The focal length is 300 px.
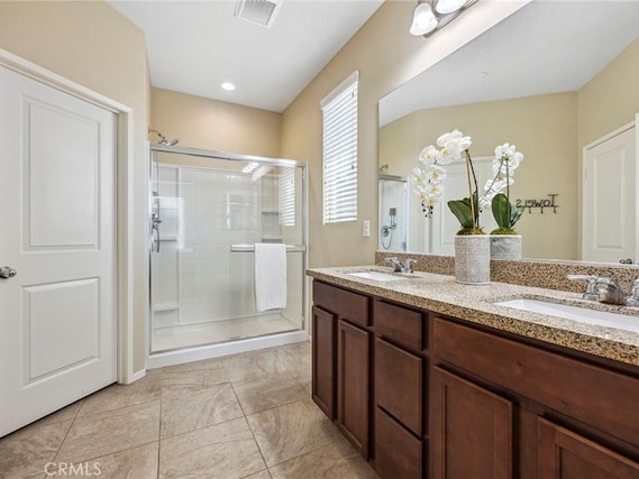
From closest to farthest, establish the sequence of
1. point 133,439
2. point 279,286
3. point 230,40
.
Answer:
1. point 133,439
2. point 230,40
3. point 279,286

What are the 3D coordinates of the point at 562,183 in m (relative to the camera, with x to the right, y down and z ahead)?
(0.96, -0.22, 1.18)

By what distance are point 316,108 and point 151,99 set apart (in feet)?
5.85

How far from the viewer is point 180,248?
3.03 m

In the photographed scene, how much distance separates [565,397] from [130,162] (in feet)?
8.74

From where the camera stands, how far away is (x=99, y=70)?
207 cm

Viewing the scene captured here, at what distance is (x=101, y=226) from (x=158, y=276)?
86 cm

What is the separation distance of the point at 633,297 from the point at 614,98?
0.68 metres

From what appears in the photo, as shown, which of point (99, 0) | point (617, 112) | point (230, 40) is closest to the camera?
point (617, 112)

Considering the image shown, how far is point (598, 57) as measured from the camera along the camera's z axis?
3.50 feet

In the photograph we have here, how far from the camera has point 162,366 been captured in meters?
2.53

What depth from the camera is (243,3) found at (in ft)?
6.82

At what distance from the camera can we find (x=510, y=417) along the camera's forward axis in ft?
2.49

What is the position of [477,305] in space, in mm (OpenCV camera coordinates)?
(463, 193, 878)

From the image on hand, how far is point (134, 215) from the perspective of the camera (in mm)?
2317

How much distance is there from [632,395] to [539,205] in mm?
890

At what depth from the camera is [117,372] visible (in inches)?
88.3

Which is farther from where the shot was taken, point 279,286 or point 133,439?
point 279,286

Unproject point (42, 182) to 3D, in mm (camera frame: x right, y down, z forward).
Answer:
(-1635, -338, 1810)

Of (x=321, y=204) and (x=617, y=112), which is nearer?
(x=617, y=112)

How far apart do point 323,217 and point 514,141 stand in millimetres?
1816

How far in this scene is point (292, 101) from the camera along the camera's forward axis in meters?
3.62

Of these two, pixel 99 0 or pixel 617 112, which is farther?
pixel 99 0
